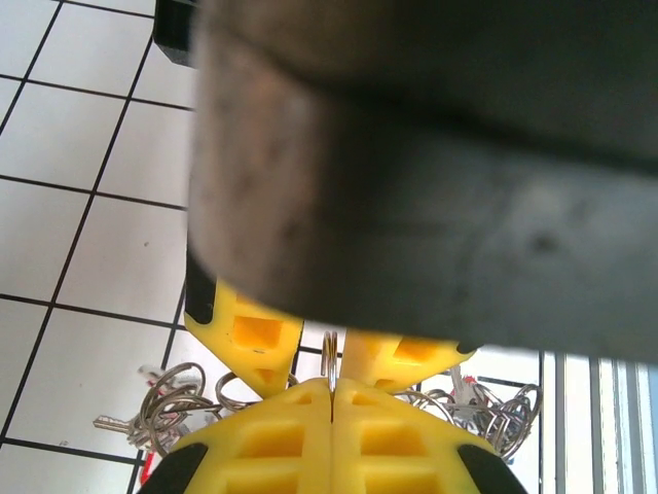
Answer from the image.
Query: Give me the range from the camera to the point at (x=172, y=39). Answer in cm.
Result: ~8.6 cm
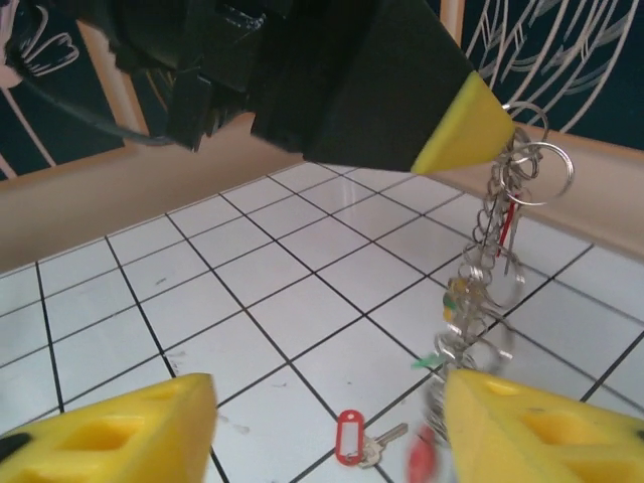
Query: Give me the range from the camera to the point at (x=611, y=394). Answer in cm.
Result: ~33.8 cm
